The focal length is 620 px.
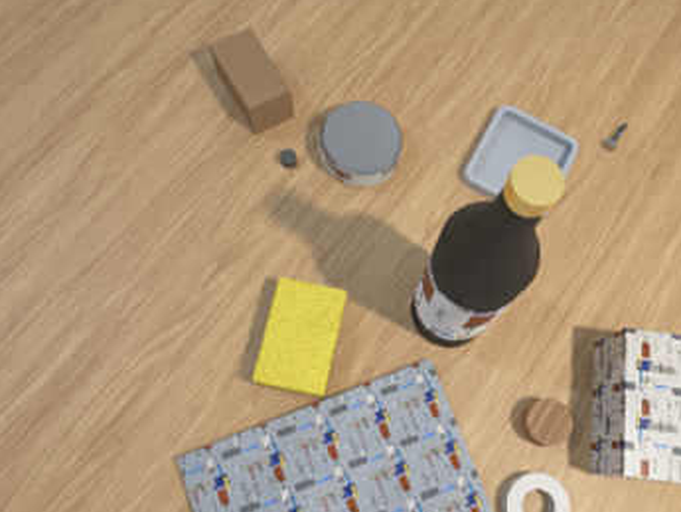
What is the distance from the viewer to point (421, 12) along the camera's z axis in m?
0.73

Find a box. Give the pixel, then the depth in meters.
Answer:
[253,80], 0.639 meters

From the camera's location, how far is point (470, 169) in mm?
646

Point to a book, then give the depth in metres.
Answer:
(334, 501), 0.549 metres

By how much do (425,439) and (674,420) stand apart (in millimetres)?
222

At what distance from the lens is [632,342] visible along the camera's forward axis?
1.727 ft

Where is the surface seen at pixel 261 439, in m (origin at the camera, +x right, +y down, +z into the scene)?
(-0.069, 0.167, 0.567)

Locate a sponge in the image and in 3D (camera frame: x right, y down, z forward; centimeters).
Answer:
[301,337], at (-3.4, 7.5, 57.5)

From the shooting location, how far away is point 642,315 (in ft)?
2.00

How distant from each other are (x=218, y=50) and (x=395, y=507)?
47.1 cm

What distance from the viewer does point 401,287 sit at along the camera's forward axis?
0.62 meters

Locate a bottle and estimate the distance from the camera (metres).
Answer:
(486, 256), 0.397 metres

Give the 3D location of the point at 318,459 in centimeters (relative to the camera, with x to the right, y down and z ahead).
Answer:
(-1.8, 18.5, 56.1)

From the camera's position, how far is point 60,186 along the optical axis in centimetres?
65.8

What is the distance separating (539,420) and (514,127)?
0.32 m

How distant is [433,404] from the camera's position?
57.5cm

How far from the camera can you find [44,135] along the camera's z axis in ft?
2.22
